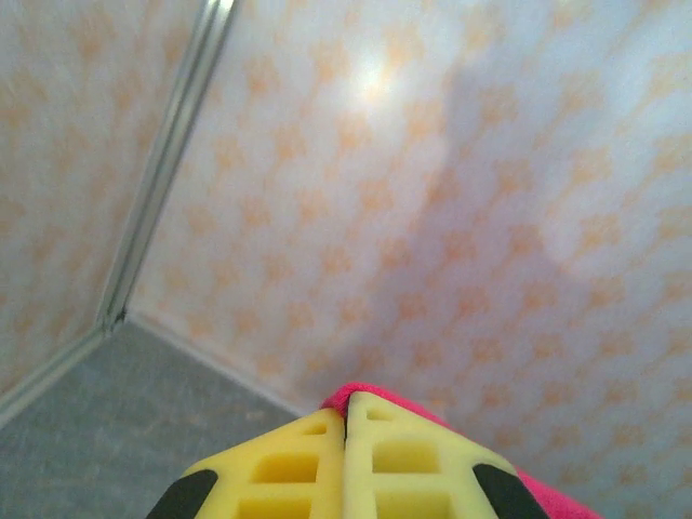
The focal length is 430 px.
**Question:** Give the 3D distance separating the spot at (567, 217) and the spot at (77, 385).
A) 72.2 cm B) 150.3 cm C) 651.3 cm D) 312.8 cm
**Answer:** A)

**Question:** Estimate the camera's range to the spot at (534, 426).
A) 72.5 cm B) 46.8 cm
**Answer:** A)

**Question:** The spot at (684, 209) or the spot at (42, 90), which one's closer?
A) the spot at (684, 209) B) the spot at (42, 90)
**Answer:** B)

